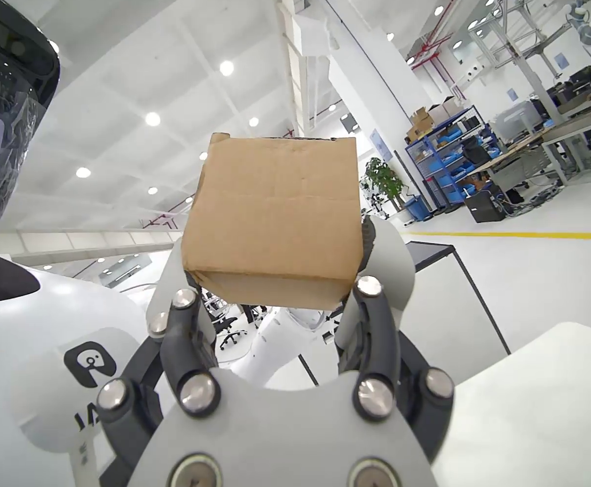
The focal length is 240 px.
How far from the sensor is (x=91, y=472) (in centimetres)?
12.2

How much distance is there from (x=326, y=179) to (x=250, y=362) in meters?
0.52

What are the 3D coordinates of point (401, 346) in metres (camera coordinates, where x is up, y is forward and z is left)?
(-0.037, 0.083, -0.037)

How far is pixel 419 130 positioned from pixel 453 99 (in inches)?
34.94

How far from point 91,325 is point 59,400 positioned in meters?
0.06

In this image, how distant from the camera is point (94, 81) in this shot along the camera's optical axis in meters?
3.15

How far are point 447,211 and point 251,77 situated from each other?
16.576 ft

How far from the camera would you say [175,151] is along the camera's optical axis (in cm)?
531.3

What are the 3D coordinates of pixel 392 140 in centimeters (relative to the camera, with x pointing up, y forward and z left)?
(205.6, 463.9, -191.1)

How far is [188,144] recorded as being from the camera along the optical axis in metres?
5.37

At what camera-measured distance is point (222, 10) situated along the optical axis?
11.576 feet

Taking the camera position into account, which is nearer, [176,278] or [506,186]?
[176,278]

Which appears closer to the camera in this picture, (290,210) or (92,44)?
(290,210)

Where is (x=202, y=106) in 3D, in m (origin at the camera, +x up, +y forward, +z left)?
(2.933, 4.874, 2.038)

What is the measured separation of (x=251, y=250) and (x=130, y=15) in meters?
4.94

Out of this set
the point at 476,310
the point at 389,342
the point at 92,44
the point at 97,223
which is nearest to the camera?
the point at 389,342

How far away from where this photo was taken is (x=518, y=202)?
2978 mm

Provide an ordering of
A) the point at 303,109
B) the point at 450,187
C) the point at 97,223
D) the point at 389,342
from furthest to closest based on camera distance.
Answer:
the point at 303,109
the point at 97,223
the point at 450,187
the point at 389,342

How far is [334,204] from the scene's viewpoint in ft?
0.35

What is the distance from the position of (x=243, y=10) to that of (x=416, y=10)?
13.221 feet

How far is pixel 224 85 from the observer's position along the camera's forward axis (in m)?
4.78

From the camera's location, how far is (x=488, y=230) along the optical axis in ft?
9.63

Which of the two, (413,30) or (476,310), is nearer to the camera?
(476,310)
